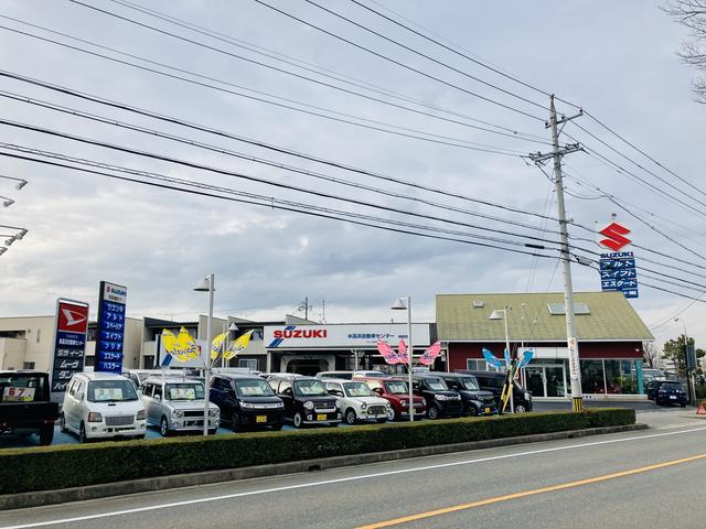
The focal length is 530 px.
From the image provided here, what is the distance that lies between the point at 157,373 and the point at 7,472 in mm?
17246

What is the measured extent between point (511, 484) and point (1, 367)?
48381 mm

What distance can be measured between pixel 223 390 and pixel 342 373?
1253cm

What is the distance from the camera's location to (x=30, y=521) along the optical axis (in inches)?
297

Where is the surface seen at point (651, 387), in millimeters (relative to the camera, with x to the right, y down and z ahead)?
(20340, 8384, 36281)

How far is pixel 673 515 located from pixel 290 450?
7586 millimetres

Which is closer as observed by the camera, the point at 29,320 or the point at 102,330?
the point at 102,330

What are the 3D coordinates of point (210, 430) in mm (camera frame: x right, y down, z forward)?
(-4267, 4959, 15898)

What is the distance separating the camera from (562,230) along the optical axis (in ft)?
71.2

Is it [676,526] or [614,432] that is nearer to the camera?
[676,526]

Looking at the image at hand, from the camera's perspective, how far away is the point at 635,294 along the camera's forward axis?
24.7 meters

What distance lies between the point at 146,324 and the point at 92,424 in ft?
116

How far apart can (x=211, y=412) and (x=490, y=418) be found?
853cm

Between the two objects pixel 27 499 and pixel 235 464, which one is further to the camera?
pixel 235 464

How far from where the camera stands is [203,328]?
1692 inches

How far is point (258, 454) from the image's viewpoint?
11.6 meters

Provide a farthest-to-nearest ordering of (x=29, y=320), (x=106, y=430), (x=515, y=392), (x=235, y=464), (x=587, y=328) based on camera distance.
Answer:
1. (x=29, y=320)
2. (x=587, y=328)
3. (x=515, y=392)
4. (x=106, y=430)
5. (x=235, y=464)

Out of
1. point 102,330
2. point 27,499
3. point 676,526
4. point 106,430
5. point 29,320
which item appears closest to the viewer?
point 676,526

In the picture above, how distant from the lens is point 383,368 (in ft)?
130

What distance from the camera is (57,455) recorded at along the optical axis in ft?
30.3

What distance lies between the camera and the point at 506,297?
44188 millimetres

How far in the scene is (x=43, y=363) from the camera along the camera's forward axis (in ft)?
153

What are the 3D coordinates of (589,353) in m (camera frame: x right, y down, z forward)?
(16.55, 6.21, 37.22)
